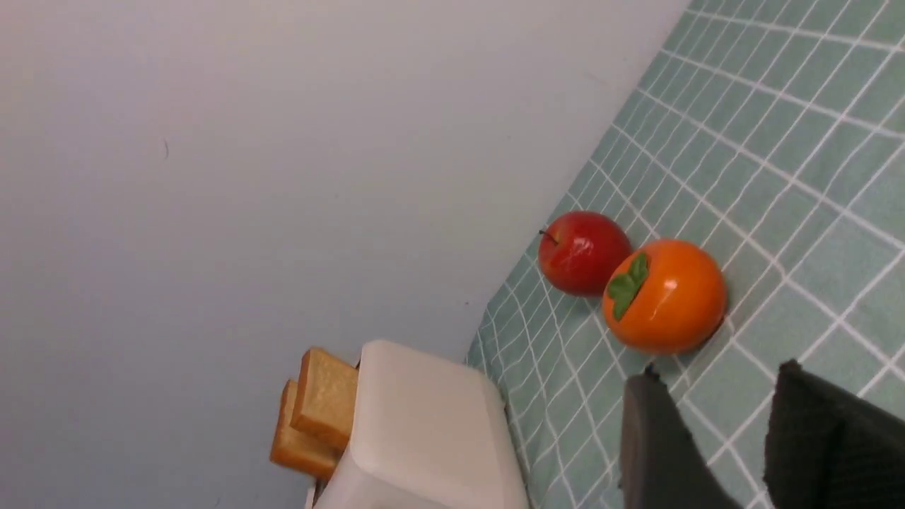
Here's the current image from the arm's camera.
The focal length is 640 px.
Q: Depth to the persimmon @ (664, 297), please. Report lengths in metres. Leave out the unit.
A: 0.409
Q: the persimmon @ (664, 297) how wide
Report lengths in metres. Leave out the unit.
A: 0.081
